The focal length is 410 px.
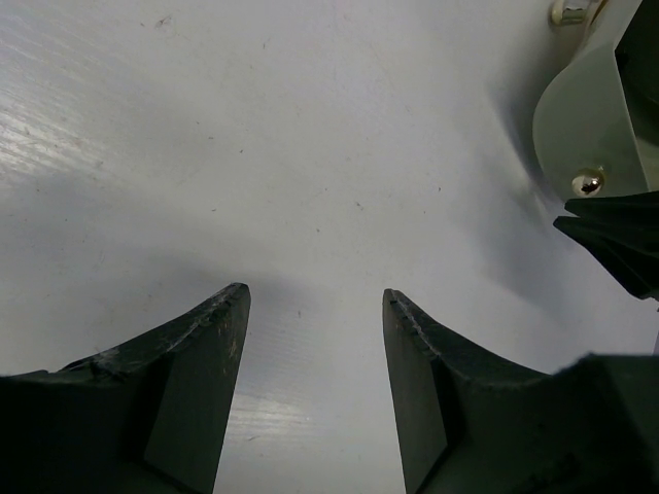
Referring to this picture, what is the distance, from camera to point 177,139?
0.187 meters

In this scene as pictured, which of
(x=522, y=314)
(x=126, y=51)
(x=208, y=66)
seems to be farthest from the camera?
(x=522, y=314)

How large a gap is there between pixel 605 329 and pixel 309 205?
48.6 cm

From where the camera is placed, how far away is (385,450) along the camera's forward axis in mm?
298

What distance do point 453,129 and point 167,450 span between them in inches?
11.16

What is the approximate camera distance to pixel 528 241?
381mm

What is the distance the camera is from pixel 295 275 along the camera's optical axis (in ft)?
0.766

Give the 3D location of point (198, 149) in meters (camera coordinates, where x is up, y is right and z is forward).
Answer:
(0.048, -0.063, 0.193)

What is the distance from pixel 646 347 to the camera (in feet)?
2.042

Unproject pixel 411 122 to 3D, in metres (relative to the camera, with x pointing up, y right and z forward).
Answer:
(0.086, 0.055, 0.273)

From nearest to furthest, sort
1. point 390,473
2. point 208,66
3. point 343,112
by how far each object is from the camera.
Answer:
1. point 208,66
2. point 343,112
3. point 390,473

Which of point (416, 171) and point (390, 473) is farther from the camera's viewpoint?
point (390, 473)

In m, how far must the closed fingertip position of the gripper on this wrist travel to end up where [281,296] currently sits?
0.084

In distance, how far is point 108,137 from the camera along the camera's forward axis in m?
0.171

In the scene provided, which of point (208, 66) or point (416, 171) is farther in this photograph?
point (416, 171)

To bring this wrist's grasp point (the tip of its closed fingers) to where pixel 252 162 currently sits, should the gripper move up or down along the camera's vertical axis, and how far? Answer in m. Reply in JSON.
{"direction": "up", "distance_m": 0.063}

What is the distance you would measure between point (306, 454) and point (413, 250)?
0.153 meters

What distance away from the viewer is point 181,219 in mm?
193

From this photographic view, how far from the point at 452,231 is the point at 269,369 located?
174 millimetres

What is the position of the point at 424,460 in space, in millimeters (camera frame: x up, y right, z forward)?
(-44, 20, 84)

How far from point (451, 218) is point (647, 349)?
0.544m

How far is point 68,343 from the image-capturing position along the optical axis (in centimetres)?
17.1

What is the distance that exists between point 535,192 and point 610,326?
276mm

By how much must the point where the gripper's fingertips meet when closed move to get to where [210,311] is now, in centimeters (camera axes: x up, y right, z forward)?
(0.0, -2.7, -3.6)

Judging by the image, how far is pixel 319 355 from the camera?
0.824 feet

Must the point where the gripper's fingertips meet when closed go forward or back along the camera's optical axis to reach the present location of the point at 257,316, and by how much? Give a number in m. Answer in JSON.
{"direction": "forward", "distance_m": 0.073}

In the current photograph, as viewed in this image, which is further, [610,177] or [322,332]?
[610,177]
